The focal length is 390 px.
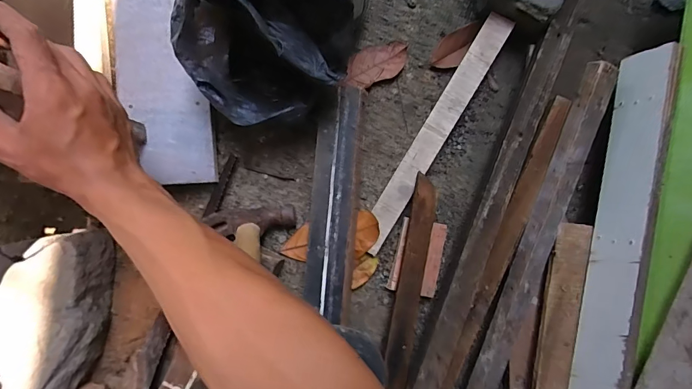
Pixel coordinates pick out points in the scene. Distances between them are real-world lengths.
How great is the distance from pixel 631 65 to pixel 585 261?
254 millimetres

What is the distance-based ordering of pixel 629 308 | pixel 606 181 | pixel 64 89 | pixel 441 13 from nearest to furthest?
pixel 64 89, pixel 629 308, pixel 606 181, pixel 441 13

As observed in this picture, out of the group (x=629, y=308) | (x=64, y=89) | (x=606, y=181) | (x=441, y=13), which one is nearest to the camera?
(x=64, y=89)

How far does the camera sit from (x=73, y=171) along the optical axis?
0.953ft

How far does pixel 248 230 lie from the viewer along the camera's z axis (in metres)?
0.461

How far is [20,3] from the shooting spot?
1.599 feet

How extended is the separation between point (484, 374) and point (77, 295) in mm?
497

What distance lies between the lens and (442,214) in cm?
53.0

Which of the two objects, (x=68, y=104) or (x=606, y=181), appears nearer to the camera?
(x=68, y=104)

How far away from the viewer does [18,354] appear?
0.442 m

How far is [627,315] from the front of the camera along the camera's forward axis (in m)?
0.423

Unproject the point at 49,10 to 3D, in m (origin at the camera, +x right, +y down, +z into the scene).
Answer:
(-0.358, -0.223, 0.489)

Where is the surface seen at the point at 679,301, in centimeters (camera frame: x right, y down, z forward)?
(36.6, 11.8, 40.5)

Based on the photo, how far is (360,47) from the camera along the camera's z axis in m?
0.526

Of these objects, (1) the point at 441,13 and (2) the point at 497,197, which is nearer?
(2) the point at 497,197

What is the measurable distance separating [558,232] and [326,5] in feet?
1.279

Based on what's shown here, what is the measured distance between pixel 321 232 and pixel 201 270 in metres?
0.255

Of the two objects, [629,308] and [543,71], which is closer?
[629,308]

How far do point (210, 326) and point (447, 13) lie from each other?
0.499m

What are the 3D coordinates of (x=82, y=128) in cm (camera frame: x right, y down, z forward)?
(-19.2, -4.8, 29.3)

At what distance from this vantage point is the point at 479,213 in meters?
0.476

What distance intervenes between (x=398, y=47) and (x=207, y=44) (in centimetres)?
24.4

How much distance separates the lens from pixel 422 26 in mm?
532
